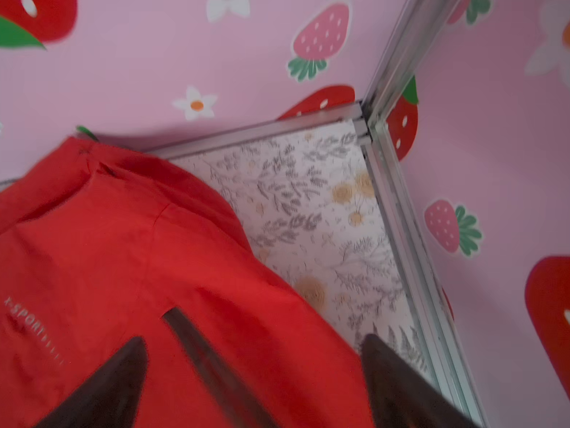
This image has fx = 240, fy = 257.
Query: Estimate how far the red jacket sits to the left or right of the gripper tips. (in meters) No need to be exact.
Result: 0.21 left
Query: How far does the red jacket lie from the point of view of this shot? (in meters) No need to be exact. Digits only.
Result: 0.30
